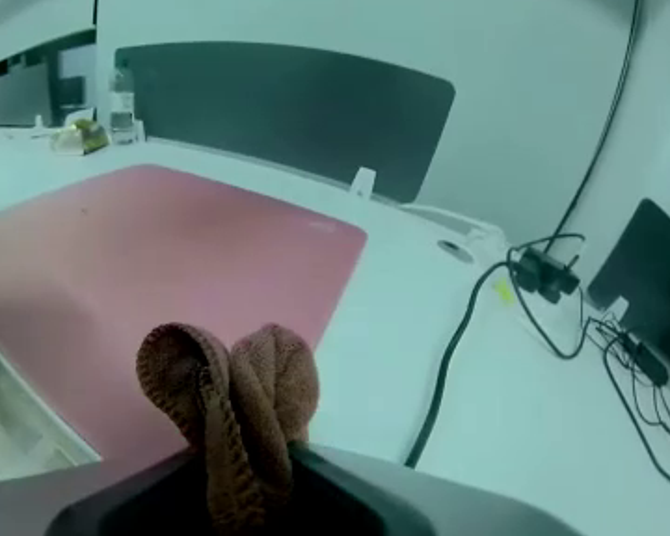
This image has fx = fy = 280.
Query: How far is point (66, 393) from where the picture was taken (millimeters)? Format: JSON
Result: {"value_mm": 106}
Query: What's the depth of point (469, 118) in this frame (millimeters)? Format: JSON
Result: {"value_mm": 484}
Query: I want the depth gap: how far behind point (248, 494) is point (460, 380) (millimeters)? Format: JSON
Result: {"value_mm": 170}
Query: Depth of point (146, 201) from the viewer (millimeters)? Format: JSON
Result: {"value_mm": 322}
